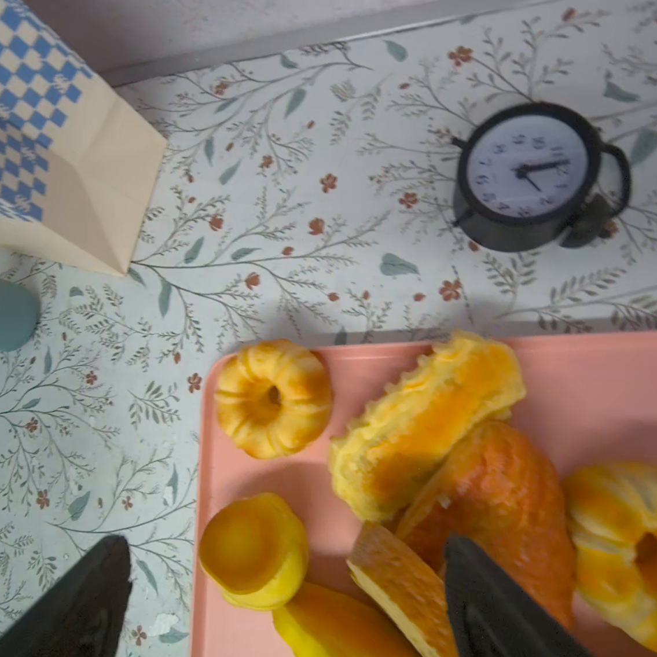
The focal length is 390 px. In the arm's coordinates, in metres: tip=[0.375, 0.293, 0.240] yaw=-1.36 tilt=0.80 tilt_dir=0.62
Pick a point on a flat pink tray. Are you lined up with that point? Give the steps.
Flat pink tray: pixel (638, 372)
Going straight down, the gripper lands at: (385, 487)
Gap right in the image ≈ 0.157 m
Gap up in the image ≈ 0.067 m
Image right, in the arm's axes = (cos(yaw), sin(yaw)) = (cos(-1.36), sin(-1.36)) = (0.209, -0.978)
Image up, in the arm's axes = (-sin(yaw), cos(yaw)) = (0.978, 0.209)
Move = gap right × image right + gap up × image up = 0.157 × (0.209, -0.978) + 0.067 × (0.978, 0.209) = (0.098, -0.140) m
Goal = tip + move = (0.375, 0.293) + (0.098, -0.140) = (0.473, 0.153) m
Length of the move = √(0.098² + (-0.140)²) = 0.171 m
Lined up (within 0.02 m)? 0.171 ≥ 0.02, so no
